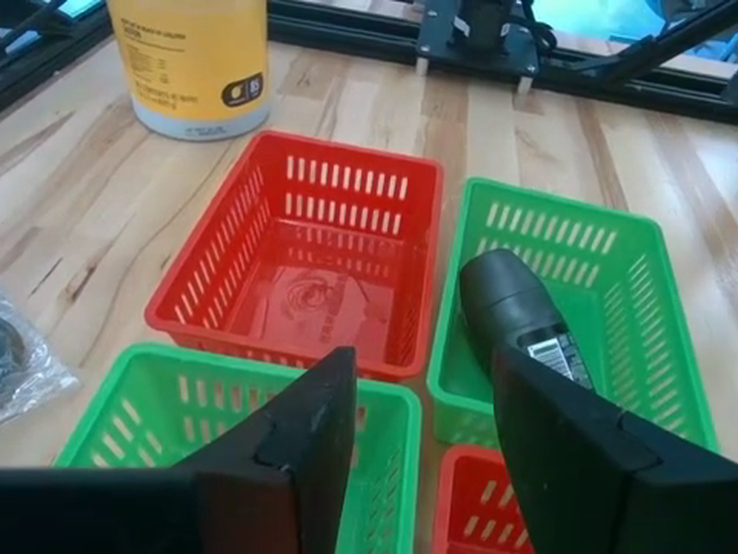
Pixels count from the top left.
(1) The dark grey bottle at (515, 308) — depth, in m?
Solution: Close to 0.243 meters.
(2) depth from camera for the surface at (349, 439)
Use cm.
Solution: Its depth is about 9.2 centimeters.
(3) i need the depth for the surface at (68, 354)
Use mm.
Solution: About 249 millimeters from the camera.
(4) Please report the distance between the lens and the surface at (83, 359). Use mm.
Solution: Roughly 248 millimeters.
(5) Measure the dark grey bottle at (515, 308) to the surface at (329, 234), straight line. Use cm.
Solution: Somewhere around 13.3 centimeters.
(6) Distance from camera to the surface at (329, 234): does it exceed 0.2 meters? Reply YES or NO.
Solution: YES
